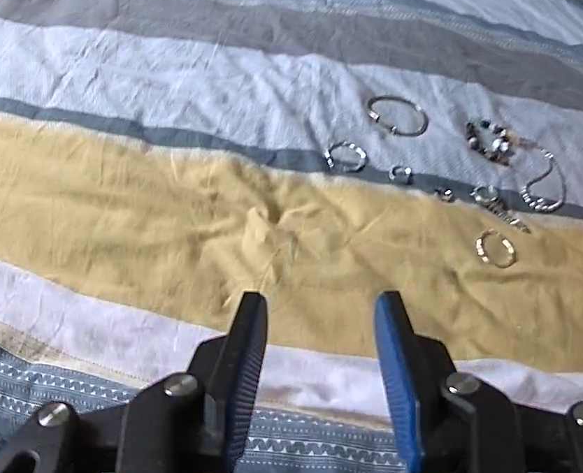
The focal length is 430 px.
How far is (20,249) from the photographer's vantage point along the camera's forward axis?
1.037 ft

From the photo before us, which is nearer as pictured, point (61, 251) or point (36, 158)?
point (61, 251)

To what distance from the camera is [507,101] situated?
0.485 m

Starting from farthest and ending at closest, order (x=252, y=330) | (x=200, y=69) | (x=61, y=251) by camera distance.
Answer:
(x=200, y=69) → (x=61, y=251) → (x=252, y=330)

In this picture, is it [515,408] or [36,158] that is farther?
[36,158]

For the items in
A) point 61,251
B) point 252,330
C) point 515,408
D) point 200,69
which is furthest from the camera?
point 200,69

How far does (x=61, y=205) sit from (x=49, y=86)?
0.195m

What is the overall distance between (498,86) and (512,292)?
1.060ft

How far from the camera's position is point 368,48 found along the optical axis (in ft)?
1.740

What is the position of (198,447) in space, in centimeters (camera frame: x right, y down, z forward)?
(-1.8, 3.9, 7.2)

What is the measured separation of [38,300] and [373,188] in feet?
0.998

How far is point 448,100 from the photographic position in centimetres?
47.4

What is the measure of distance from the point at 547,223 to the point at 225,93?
1.213 ft

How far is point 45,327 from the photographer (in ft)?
0.927

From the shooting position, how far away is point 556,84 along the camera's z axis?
52.4 cm

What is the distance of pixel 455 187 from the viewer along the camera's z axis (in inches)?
15.63

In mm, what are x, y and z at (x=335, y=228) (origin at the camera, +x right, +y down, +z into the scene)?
(37, -7, 356)

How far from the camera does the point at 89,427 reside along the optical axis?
0.073 metres

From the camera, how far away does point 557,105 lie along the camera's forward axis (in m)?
0.491

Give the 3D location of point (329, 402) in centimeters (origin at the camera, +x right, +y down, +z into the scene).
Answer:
(2.4, 11.1, 27.0)

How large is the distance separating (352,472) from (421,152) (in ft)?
1.019

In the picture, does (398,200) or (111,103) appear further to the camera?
(111,103)

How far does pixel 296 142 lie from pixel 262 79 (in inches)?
4.47
